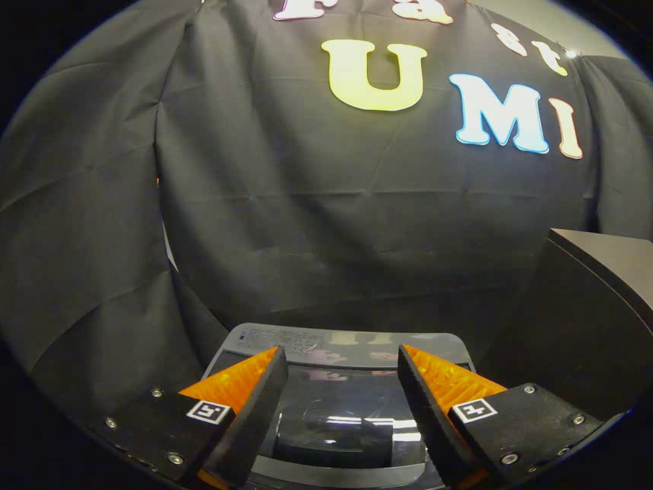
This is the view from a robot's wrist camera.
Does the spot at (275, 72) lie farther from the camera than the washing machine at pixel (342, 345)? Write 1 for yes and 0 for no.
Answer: 1
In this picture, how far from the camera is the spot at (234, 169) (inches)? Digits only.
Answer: 23.3
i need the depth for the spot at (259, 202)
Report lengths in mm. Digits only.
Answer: 643
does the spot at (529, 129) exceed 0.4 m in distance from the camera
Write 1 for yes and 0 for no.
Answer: 1
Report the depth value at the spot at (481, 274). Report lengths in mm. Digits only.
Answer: 734
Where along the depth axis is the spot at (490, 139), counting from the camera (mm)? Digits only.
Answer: 585
